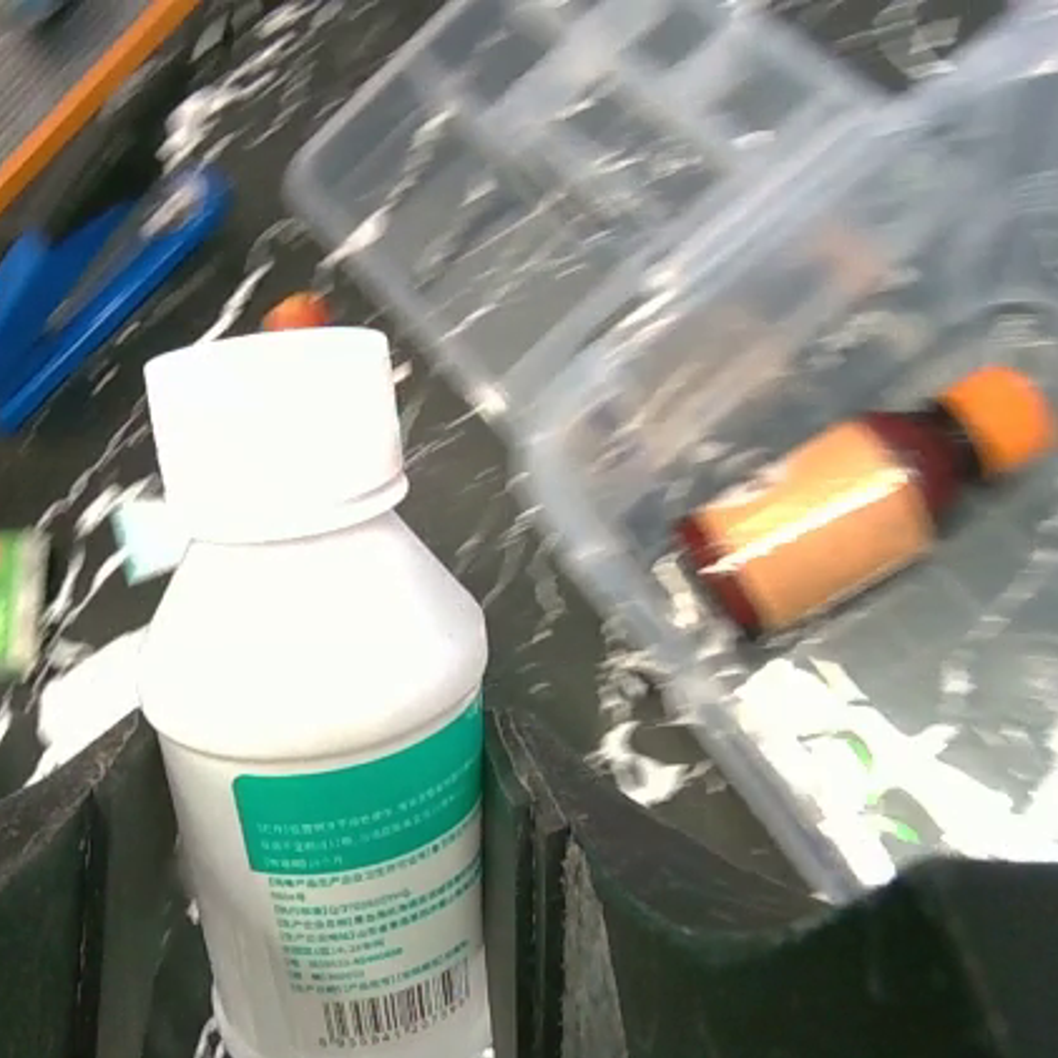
In camera coordinates, the brown bottle has a depth of 0.27 meters.
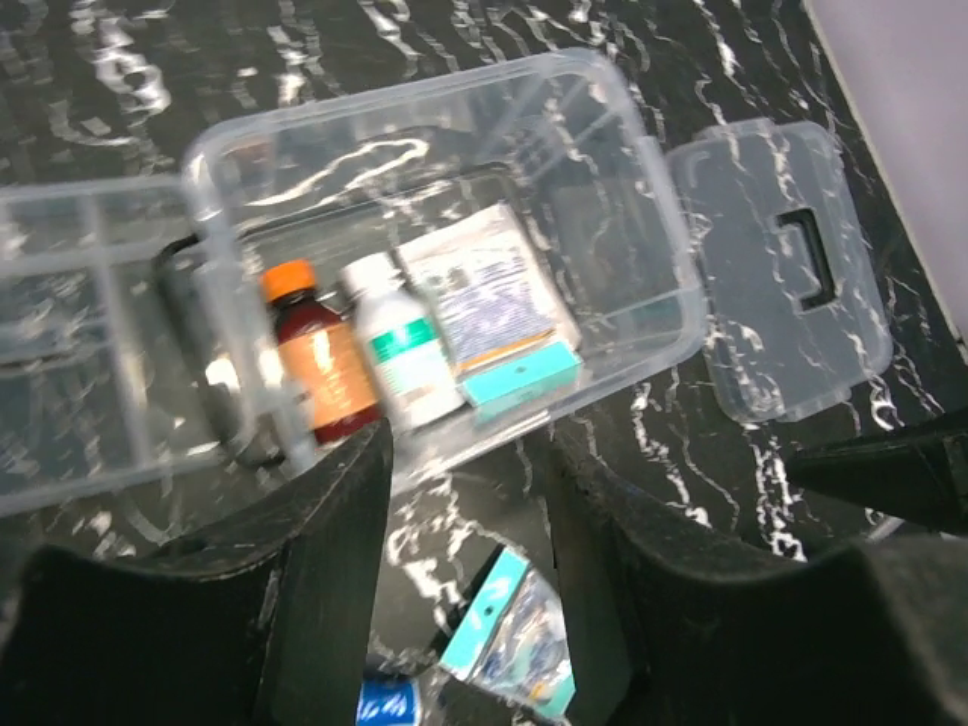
In camera coordinates, the white bottle has a depth of 0.33 meters.
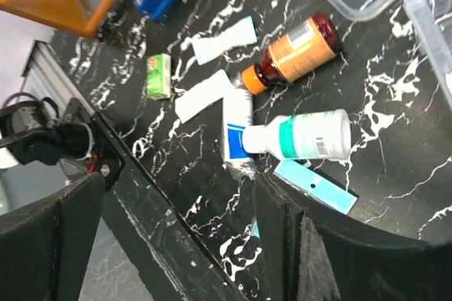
In camera coordinates, the white bottle at (315,135) has a depth of 0.28 meters.
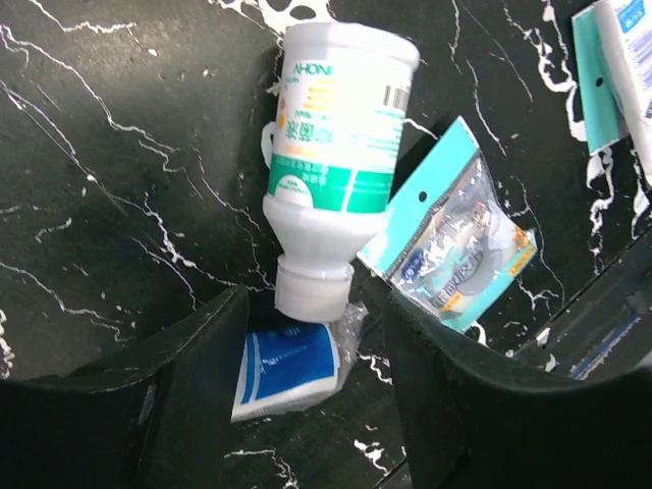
In camera coordinates, the green label at (307,183) has a depth of 0.13 meters.
